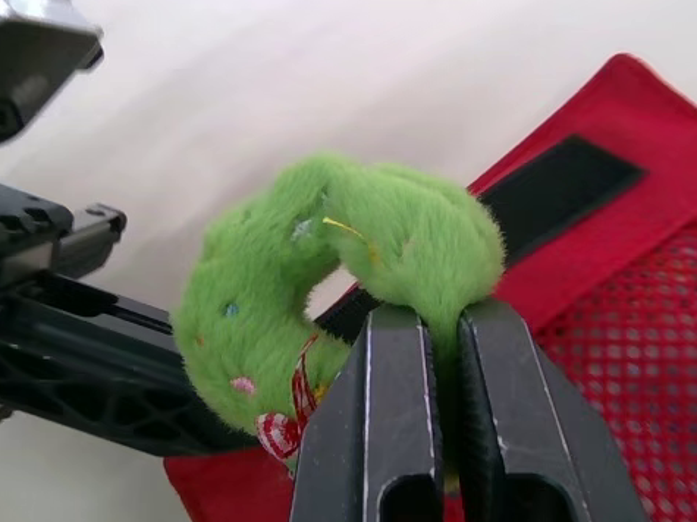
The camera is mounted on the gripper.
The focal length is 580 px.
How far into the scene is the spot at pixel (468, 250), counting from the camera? 8.9 centimeters
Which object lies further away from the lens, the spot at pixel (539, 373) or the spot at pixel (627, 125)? the spot at pixel (627, 125)
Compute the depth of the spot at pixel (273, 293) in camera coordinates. 11.0 centimeters
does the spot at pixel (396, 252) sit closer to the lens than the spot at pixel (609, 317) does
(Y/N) Y
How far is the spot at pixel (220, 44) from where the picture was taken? 26.1 centimeters
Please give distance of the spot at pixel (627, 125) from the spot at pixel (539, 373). 14.8 centimeters
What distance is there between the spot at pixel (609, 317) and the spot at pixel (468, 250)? 8.3 centimeters
